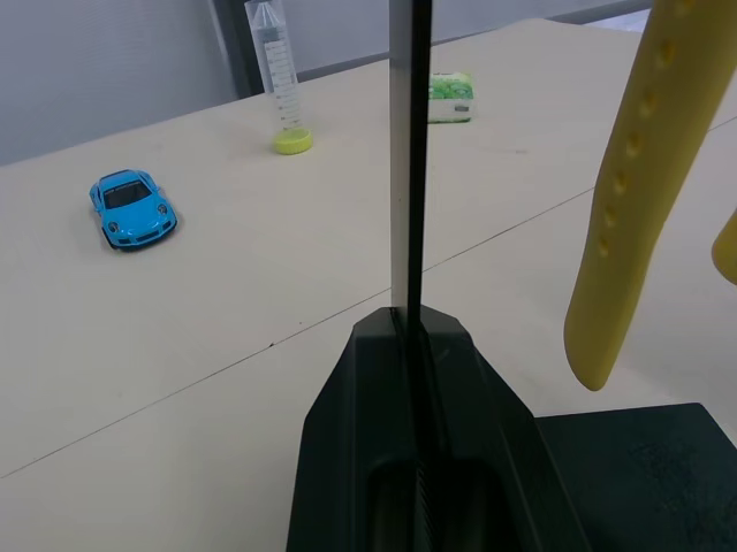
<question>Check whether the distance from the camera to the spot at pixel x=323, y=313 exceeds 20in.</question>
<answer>No</answer>
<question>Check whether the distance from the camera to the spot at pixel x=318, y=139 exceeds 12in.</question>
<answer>Yes</answer>
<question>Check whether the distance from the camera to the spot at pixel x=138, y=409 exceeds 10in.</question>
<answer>No</answer>
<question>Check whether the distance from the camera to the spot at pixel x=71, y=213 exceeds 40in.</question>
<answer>No</answer>
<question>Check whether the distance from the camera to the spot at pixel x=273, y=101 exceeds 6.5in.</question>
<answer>Yes</answer>
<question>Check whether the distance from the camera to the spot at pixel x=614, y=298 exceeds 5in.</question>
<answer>No</answer>
